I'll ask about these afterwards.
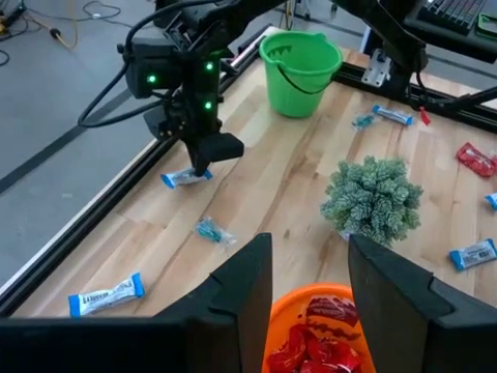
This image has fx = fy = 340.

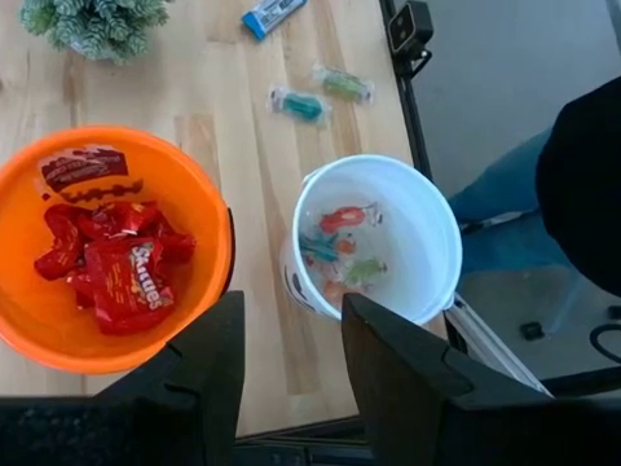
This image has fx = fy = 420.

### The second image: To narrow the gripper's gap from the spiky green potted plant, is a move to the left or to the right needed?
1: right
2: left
2: left

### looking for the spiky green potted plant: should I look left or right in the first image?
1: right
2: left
1: right

